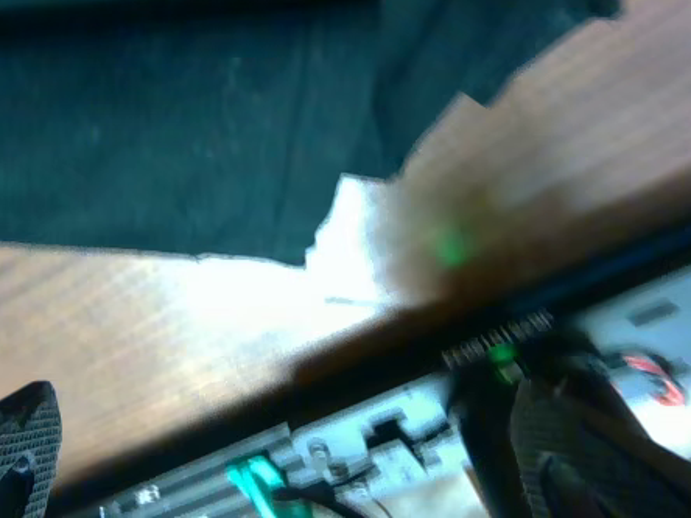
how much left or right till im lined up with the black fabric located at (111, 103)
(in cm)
left by 5.0

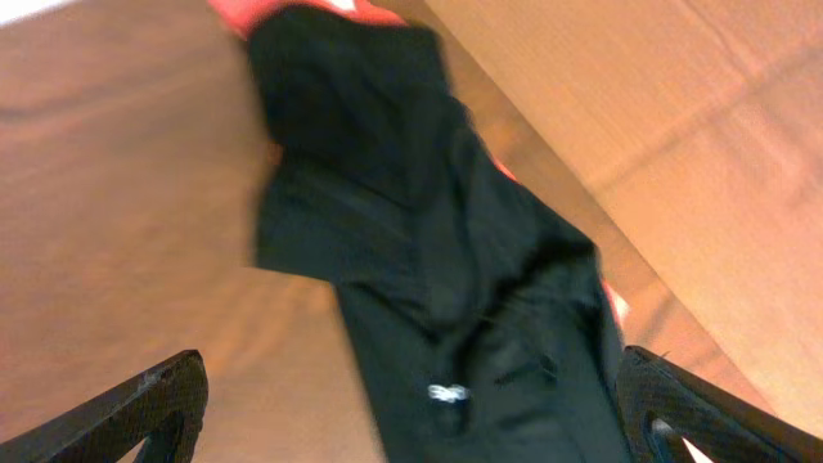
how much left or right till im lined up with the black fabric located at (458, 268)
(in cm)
right by 3.9

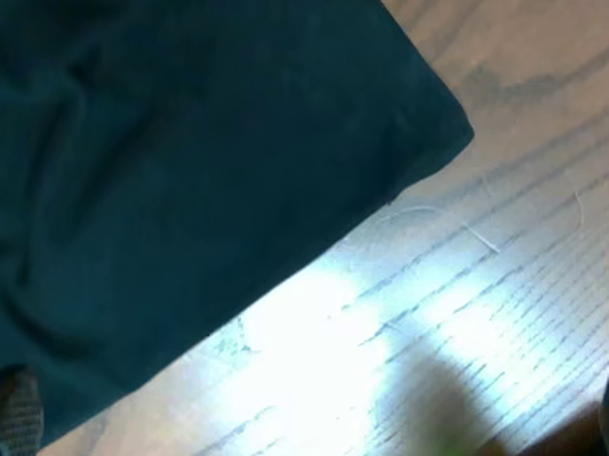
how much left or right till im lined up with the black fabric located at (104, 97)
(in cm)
left by 9.2

